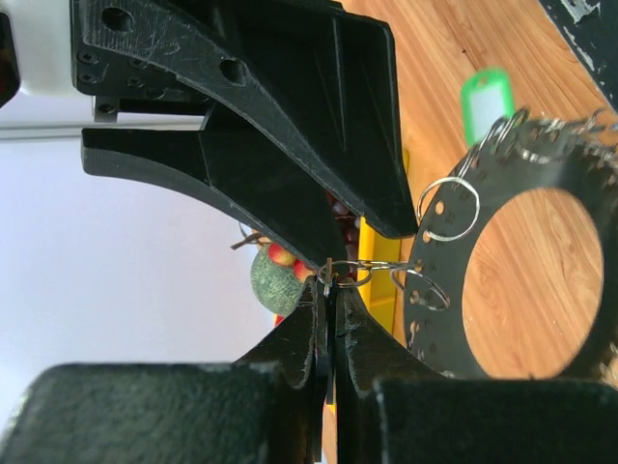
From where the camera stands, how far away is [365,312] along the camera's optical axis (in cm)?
11.1

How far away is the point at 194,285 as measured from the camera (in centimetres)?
85.5

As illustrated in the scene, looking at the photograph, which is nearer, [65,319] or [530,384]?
[530,384]

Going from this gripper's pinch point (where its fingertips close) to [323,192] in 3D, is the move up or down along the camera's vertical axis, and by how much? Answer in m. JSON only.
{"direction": "up", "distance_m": 0.037}

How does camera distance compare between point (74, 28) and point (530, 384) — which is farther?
point (74, 28)

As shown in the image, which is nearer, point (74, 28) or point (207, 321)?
point (74, 28)

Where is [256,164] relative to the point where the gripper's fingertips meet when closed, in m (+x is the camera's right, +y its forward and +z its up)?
(-0.032, 0.040, 0.049)

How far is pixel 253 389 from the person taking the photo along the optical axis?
1.35 inches

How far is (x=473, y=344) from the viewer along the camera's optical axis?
40.0 cm

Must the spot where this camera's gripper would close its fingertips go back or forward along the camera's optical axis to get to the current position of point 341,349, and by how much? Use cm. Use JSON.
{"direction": "back", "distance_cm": 6.4}

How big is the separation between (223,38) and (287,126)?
0.100ft

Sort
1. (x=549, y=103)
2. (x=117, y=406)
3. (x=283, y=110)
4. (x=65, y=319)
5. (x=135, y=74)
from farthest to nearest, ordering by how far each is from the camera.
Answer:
(x=65, y=319)
(x=549, y=103)
(x=135, y=74)
(x=283, y=110)
(x=117, y=406)

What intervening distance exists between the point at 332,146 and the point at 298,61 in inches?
1.29

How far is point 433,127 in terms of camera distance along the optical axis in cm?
40.4

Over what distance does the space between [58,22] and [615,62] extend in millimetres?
302

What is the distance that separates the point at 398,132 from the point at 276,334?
9.5 centimetres

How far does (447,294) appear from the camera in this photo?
0.149 metres

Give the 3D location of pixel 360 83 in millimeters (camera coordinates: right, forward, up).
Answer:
(20, 155, 55)

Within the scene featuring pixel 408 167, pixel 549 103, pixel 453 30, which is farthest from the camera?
pixel 408 167

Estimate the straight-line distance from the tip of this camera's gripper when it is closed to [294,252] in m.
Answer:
0.038

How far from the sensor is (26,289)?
0.758 metres

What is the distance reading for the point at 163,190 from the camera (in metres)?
0.922

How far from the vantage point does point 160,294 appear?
0.828m

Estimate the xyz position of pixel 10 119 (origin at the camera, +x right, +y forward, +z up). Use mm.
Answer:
(-580, 846, 219)

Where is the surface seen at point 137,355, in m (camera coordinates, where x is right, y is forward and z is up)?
(-0.307, 0.768, -0.222)

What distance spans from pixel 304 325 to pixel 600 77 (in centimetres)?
28.2

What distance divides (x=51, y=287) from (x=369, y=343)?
0.834m
